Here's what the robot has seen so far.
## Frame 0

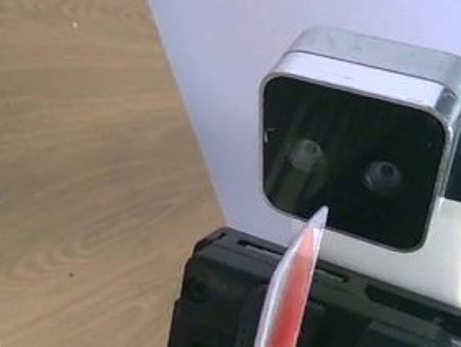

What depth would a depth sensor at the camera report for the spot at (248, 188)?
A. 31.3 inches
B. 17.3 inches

A

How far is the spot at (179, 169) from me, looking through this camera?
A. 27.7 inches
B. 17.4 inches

A

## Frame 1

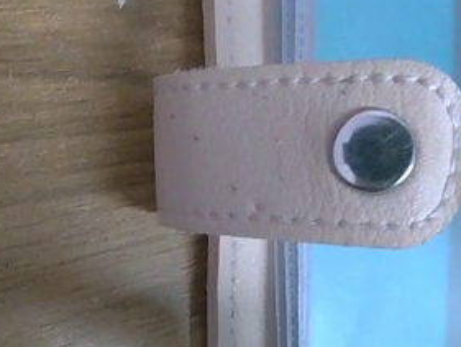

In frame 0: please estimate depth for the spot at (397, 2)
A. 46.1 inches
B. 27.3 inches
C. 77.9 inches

B

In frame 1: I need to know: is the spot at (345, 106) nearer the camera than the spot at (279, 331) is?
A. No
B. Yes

B

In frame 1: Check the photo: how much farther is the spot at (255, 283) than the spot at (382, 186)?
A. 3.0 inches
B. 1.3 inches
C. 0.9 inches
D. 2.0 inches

B

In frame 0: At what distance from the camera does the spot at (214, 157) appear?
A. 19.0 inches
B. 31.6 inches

B

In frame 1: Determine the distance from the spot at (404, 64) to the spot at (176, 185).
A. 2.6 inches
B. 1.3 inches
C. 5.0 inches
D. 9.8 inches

B

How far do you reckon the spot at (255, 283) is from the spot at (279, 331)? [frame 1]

0.4 inches

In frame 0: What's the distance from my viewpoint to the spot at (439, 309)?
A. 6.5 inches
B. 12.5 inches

A

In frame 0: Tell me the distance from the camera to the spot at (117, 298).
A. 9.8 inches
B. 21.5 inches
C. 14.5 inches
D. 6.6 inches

B

